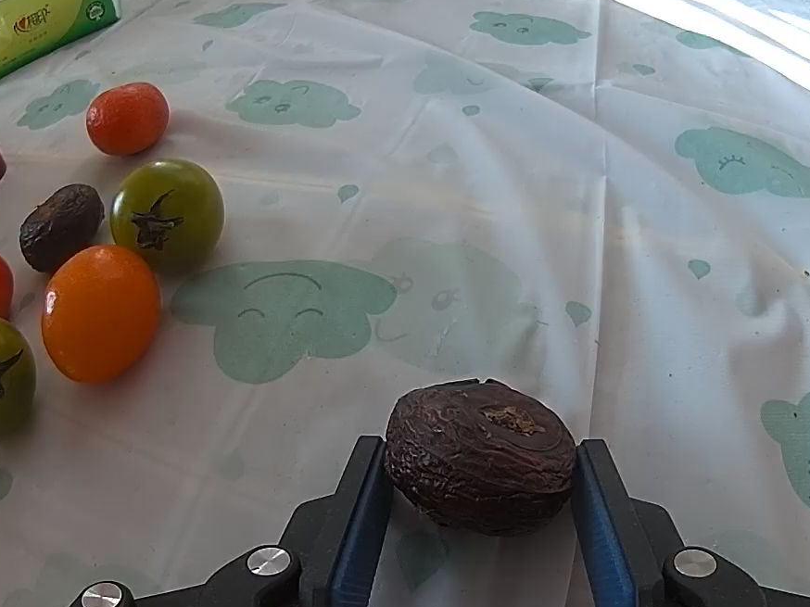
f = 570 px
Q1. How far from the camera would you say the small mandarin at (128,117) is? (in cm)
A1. About 19.4 centimeters from the camera.

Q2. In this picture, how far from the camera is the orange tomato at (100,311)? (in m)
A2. Estimated at 0.125 meters.

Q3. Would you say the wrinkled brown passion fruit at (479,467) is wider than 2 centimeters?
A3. Yes

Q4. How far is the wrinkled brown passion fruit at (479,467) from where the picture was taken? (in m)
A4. 0.103 meters from the camera.

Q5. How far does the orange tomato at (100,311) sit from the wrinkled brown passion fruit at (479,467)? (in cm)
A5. That's roughly 10.4 centimeters.

